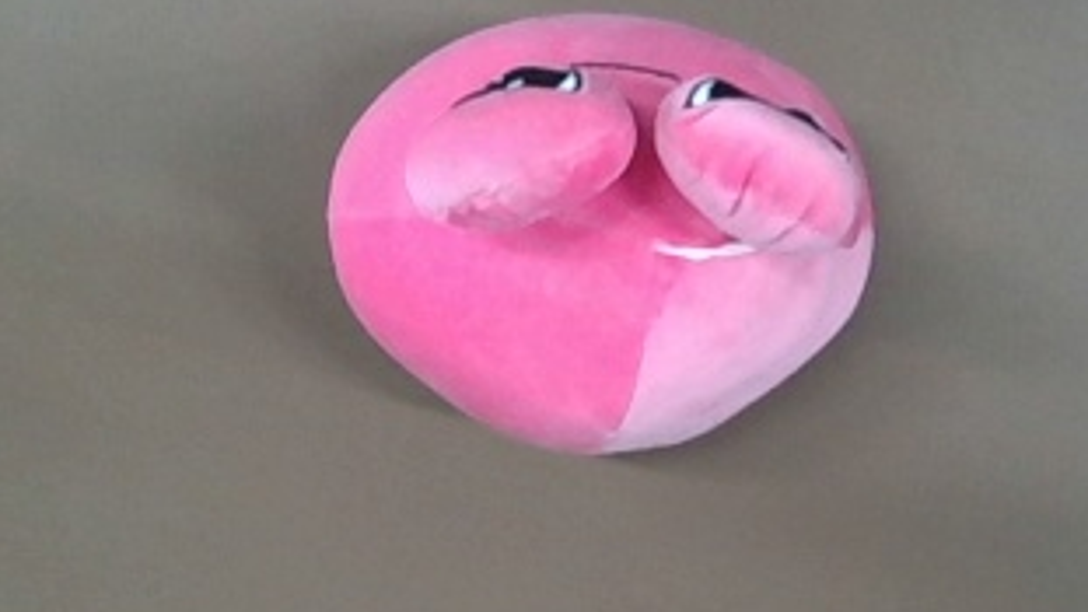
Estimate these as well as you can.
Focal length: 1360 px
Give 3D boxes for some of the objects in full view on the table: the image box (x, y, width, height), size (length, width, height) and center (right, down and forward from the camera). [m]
pink plush toy: [329, 14, 546, 441]; [0.161, 0.141, 0.190]; [0.014, -0.023, 0.442] m

